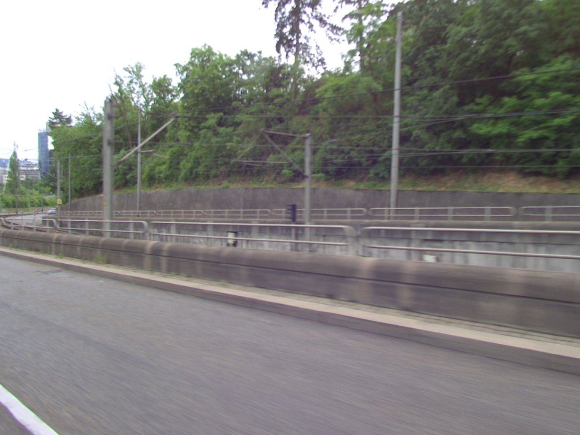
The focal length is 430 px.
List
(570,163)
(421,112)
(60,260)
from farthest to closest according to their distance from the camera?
(421,112) > (570,163) > (60,260)

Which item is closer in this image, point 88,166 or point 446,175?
point 446,175

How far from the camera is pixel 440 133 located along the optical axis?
24314 mm

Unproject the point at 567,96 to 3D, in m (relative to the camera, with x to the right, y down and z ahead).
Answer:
(12.40, -5.26, 19.06)

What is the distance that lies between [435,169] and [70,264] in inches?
808

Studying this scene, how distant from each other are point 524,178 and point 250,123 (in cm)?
2309

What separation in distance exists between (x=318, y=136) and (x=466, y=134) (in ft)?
38.7

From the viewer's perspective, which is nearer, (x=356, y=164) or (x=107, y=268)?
(x=107, y=268)

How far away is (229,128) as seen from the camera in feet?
145

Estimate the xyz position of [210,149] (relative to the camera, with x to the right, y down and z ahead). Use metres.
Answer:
(-7.76, -6.46, 41.50)

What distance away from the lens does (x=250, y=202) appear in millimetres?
32387

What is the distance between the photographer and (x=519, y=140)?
2079 cm

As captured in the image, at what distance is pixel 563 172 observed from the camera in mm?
20021

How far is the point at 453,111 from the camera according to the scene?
22908mm

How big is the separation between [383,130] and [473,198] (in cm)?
769

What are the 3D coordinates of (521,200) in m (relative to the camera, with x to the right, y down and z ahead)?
(10.75, -0.76, 19.95)

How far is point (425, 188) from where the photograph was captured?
2417cm

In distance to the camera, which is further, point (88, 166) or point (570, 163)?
point (88, 166)

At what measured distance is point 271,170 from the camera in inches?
1353

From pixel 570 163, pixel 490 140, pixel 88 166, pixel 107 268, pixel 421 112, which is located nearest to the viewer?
pixel 107 268

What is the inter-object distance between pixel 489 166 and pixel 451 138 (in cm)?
250

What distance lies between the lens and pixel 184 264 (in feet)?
26.8

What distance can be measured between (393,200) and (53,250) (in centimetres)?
1737
